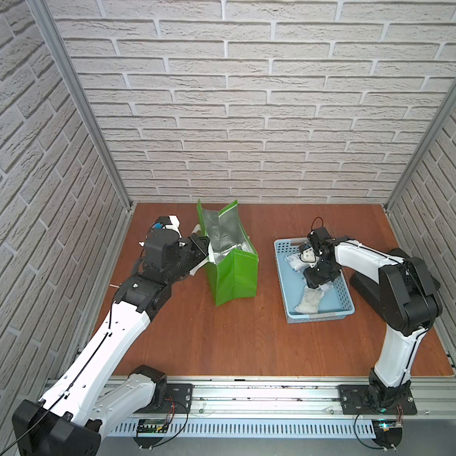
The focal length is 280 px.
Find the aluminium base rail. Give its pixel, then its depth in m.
(246, 409), 0.757 m
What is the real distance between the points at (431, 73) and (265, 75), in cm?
50.7
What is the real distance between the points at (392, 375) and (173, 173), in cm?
99.9
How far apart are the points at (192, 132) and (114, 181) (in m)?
0.402
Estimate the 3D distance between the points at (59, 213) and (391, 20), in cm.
107.7
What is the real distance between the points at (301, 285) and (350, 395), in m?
0.351
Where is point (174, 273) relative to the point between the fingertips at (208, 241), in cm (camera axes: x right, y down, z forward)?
-5.3, 6.3, -15.6
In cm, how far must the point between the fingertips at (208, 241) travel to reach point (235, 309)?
31.1
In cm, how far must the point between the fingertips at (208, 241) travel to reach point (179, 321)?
32.9
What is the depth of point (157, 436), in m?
0.707
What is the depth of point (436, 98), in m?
0.903
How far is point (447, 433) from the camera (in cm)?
71.6
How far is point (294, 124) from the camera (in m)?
0.979
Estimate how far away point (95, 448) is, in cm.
43.3
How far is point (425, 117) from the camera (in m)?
0.952
